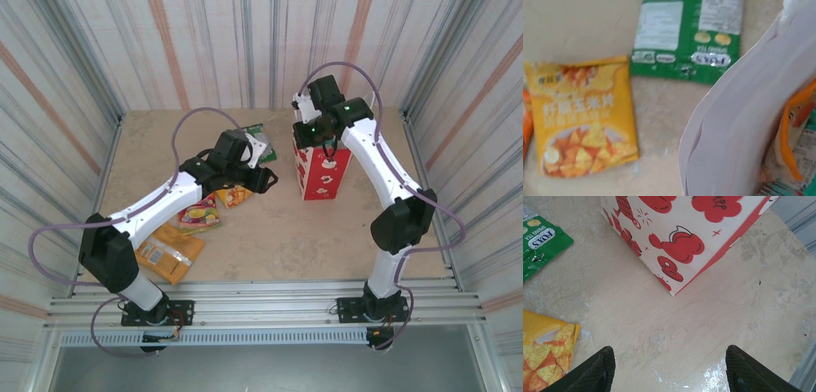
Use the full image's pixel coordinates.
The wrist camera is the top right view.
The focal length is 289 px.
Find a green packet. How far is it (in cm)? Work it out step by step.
Position in the image: (690, 23)
Endpoints: (640, 12), (741, 26)
Size in pixels = √((741 − 640)² + (26 − 12)²) = 102 px
Actual size ≈ 12.5 cm
Depth = focal length × actual size ÷ size in pixels = 289 × 12.5 ÷ 102 = 35.4 cm
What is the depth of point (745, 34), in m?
0.349
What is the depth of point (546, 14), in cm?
40.6
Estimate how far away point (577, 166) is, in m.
0.353
